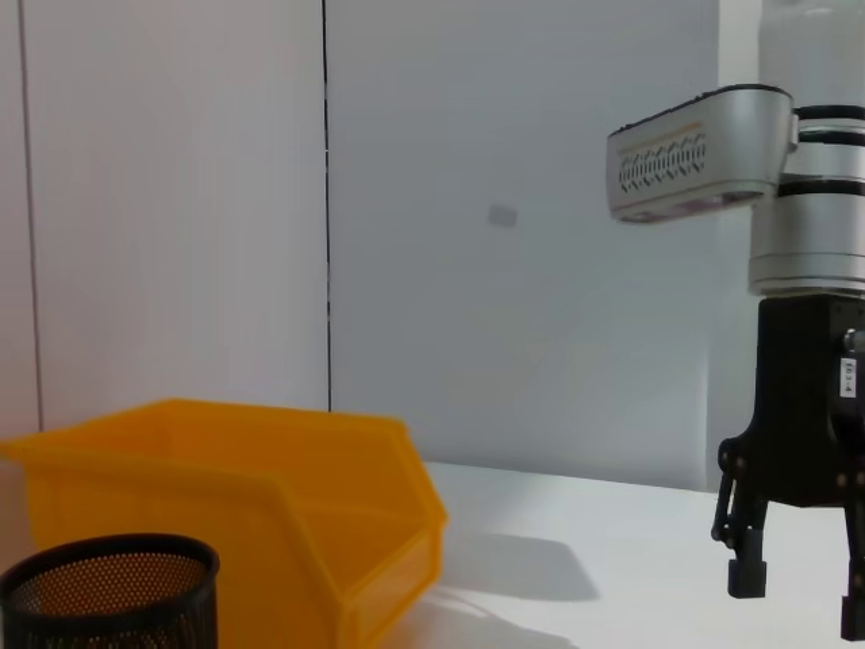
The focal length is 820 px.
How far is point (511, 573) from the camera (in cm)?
57.8
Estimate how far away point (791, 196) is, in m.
0.37
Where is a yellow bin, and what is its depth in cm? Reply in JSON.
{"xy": [316, 506], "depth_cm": 53.7}
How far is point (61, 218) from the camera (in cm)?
56.0
